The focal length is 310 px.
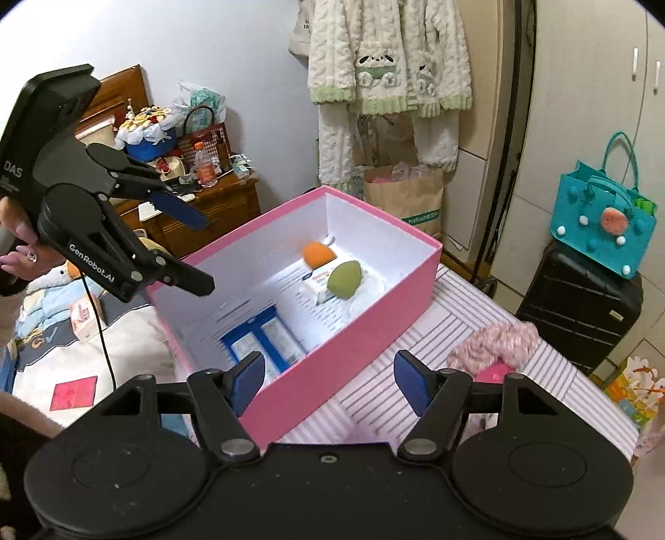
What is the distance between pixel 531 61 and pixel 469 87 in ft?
0.836

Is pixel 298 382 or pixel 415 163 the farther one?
pixel 415 163

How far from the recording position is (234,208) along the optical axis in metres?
1.101

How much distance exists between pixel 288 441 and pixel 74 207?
0.943 ft

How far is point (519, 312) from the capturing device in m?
0.863

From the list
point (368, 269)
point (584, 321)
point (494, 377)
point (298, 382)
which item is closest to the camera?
point (298, 382)

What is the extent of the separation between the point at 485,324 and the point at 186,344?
401mm

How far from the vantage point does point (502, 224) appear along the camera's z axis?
104.3 cm

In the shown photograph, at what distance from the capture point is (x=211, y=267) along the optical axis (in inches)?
14.78

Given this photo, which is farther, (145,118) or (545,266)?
(145,118)

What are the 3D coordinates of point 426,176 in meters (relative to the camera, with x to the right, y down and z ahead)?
(0.373, -0.424, 1.079)

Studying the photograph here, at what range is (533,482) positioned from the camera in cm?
3.8

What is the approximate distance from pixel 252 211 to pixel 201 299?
0.839 metres

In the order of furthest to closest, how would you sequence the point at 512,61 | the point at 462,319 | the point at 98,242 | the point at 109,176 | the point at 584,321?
1. the point at 512,61
2. the point at 584,321
3. the point at 462,319
4. the point at 109,176
5. the point at 98,242

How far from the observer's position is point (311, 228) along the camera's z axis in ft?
1.529

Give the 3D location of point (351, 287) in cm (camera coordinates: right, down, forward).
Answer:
(2.9, -0.1, 38.9)

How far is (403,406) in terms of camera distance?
31.5cm

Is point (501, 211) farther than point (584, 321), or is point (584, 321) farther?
point (501, 211)

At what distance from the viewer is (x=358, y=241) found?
444 mm

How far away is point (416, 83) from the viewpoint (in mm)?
793

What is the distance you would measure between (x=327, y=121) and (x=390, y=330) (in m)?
0.776

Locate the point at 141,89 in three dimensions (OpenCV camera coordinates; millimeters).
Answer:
(-740, -787, 871)

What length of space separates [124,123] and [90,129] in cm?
18.5
